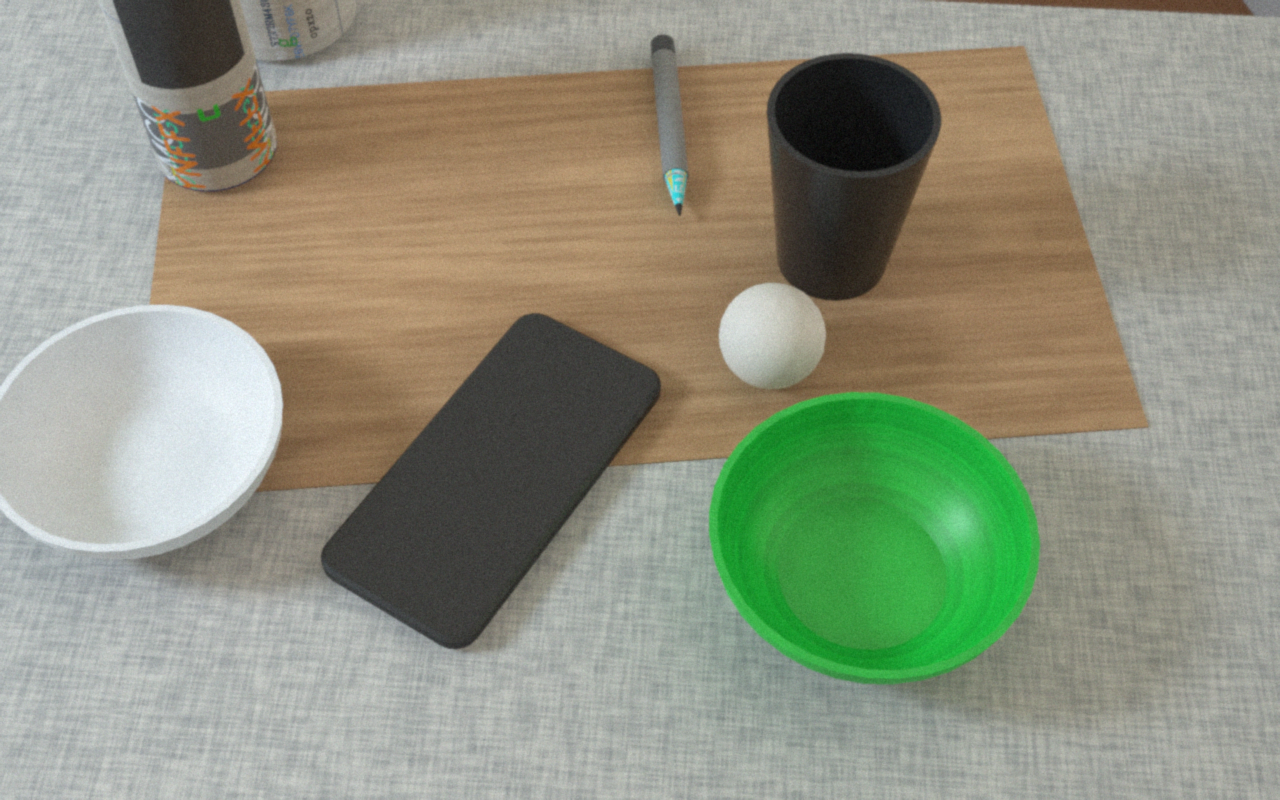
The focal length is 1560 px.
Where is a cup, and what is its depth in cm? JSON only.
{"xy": [845, 132], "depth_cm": 63.8}
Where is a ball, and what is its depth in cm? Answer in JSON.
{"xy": [772, 336], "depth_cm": 59.3}
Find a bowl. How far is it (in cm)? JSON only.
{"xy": [136, 431], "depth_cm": 60.9}
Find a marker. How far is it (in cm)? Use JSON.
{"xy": [669, 117], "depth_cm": 69.6}
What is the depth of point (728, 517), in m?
0.563
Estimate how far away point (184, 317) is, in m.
0.607
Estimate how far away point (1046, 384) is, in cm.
62.6
